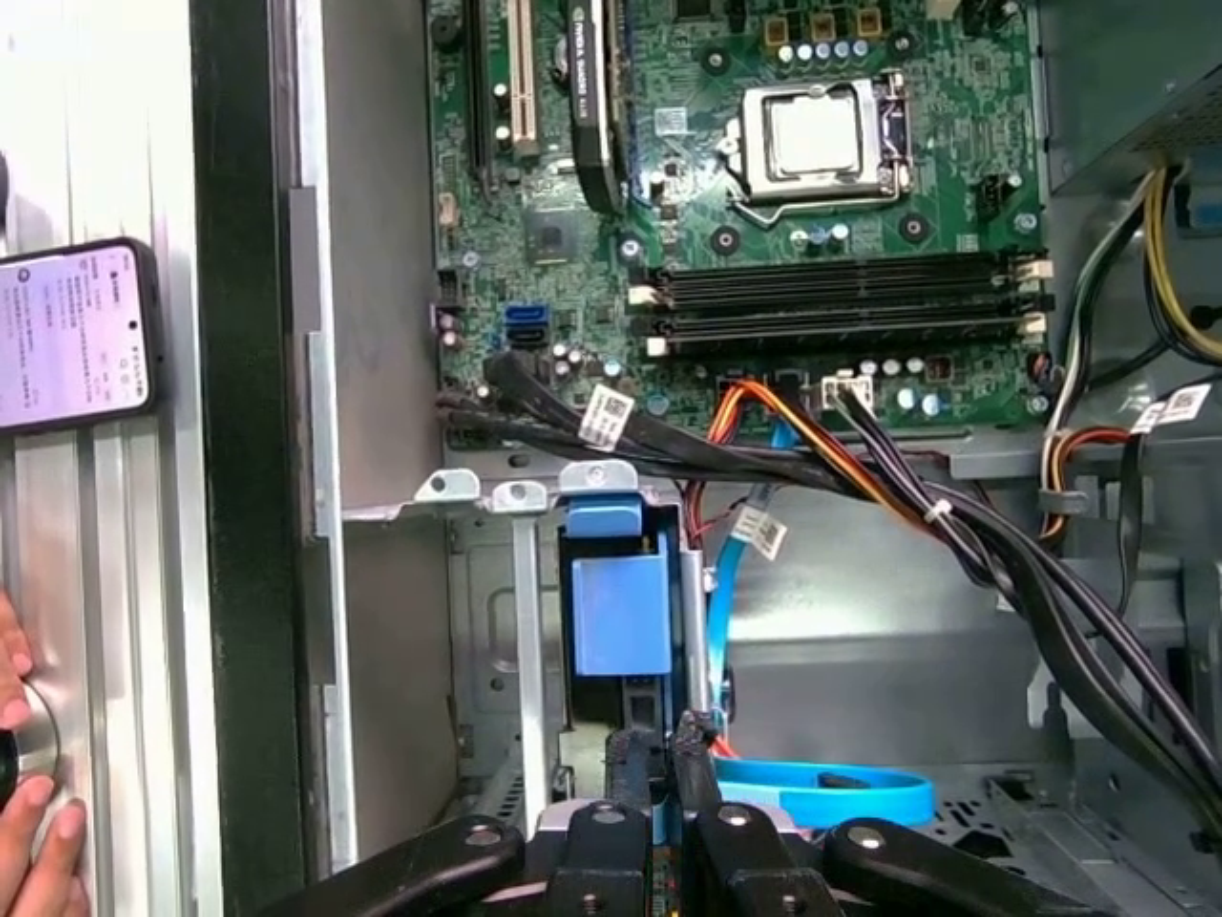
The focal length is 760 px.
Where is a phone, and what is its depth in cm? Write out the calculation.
Pixel: (77, 333)
Endpoints: (81, 245), (81, 421)
Span in pixels = 421 - 245 = 176 px
True span ~ 7.9 cm
Depth = focal length * true span / span in pixels = 760 * 7.9 / 176 = 34.1 cm
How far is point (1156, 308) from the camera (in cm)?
27.1
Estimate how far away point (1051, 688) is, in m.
0.25
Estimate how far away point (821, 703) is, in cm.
31.8
